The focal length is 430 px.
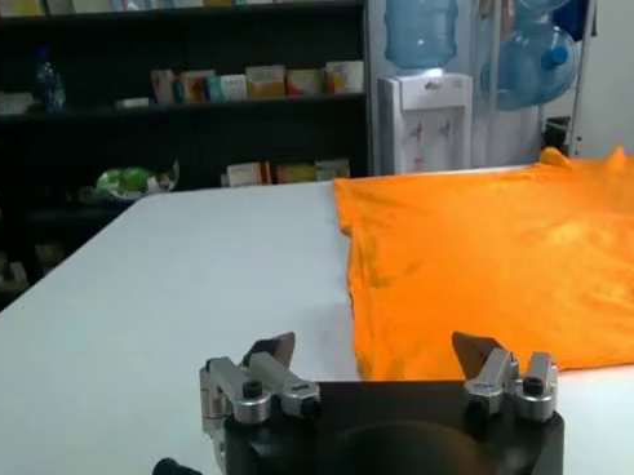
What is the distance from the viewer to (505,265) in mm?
370

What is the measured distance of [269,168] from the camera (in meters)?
1.851

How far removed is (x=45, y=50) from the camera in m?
1.622

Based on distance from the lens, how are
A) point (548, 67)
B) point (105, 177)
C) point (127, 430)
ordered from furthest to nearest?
1. point (105, 177)
2. point (548, 67)
3. point (127, 430)

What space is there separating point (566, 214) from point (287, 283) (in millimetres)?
323

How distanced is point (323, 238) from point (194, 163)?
1.569 metres

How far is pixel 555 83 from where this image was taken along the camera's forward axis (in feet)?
4.592

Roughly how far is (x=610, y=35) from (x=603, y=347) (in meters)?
2.056

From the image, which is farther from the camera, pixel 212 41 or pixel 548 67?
pixel 212 41

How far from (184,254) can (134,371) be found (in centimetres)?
18.3

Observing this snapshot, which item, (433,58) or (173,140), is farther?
(173,140)

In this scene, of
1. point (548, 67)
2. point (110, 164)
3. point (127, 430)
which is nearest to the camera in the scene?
point (127, 430)

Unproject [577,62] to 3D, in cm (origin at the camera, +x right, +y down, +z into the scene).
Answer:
(91.8, -61.6, 142.0)

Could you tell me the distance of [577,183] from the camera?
21.57 inches

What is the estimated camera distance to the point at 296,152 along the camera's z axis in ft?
6.182

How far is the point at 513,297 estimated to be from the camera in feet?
1.064

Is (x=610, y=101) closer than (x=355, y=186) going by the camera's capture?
No

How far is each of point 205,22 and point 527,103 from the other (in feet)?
4.158

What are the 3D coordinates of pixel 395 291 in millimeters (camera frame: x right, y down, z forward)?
(66, 44, 348)

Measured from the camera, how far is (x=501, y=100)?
1568 mm

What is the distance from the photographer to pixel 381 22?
1.667m

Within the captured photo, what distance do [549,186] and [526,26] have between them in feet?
4.141

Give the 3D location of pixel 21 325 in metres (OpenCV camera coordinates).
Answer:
(-0.238, 0.072, 0.365)
